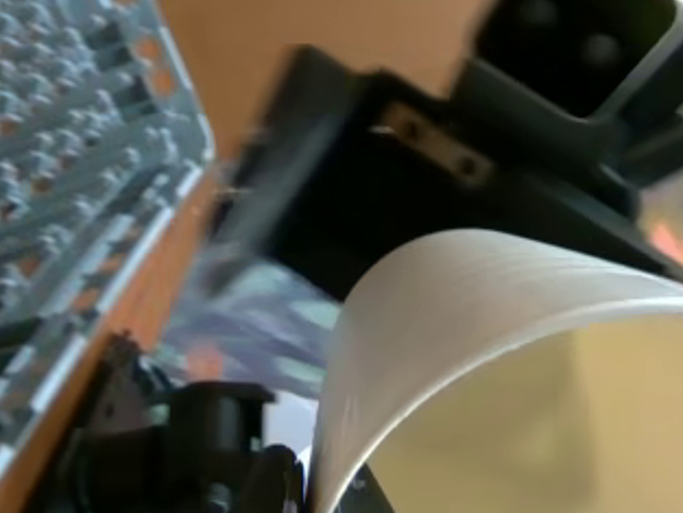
Say the depth of the spot at pixel x=382, y=511.
(1) 31.4 cm
(2) 7.5 cm
(3) 3.6 cm
(4) 15.3 cm
Answer: 2
what is distance of the spot at pixel x=605, y=9 to the camera
(1) 42.3 cm
(2) 65.8 cm
(3) 27.2 cm
(4) 17.4 cm
Answer: 4
How far does the spot at pixel x=81, y=511 sit from the spot at pixel x=605, y=9?
(1) 45.9 cm
(2) 23.4 cm
(3) 90.1 cm
Answer: 1
Distance of the spot at pixel x=505, y=14 from the lens?
(1) 42.8 cm
(2) 12.2 cm
(3) 28.2 cm
(4) 18.5 cm
Answer: 4
how far is the spot at pixel x=505, y=14 from the spot at pixel x=598, y=424 in real life
(1) 4.8 cm
(2) 3.2 cm
(3) 7.1 cm
(4) 10.6 cm
Answer: 4
Compare the depth of the spot at pixel x=598, y=424 and the spot at pixel x=79, y=204. Which is farther?
(1) the spot at pixel x=79, y=204
(2) the spot at pixel x=598, y=424
Answer: 1
Assess if the spot at pixel x=81, y=511 is at a larger distance from the camera than the spot at pixel x=468, y=420.
(1) No
(2) Yes
Answer: 2
